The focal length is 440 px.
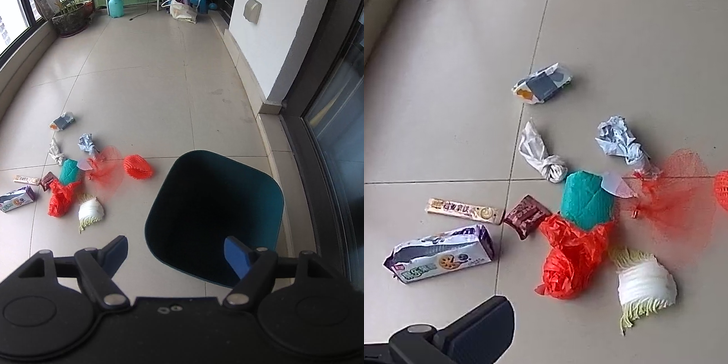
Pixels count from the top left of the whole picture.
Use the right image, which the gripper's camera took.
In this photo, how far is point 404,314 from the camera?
28.47 inches

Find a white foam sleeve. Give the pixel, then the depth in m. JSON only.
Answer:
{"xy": [646, 285], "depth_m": 0.634}

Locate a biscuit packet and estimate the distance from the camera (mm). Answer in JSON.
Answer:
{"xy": [443, 254], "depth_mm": 699}

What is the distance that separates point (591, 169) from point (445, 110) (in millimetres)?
341

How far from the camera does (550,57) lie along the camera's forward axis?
0.941m

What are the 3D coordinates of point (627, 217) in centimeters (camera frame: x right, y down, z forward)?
(12.7, 5.6, 71.8)

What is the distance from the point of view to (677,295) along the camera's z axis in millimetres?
640

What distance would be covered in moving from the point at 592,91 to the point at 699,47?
24.5 cm

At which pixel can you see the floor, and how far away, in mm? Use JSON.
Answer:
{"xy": [692, 36], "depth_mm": 906}

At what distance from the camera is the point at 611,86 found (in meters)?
0.869

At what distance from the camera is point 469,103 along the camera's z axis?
0.919 m

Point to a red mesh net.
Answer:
(680,202)

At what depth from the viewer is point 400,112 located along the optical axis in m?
0.953

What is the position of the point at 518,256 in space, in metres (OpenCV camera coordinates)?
(-0.046, 0.116, 0.726)

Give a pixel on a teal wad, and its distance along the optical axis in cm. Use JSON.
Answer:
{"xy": [587, 199], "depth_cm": 70.9}

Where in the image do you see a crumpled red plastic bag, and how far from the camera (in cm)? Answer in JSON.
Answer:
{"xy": [570, 262], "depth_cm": 65.5}

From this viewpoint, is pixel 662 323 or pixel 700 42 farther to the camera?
pixel 700 42

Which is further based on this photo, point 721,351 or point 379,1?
point 379,1

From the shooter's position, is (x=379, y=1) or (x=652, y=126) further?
(x=379, y=1)

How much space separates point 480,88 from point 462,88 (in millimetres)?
40

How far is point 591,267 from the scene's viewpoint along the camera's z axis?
0.670 meters

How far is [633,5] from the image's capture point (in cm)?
98.9

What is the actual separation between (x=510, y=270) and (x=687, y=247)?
277 mm
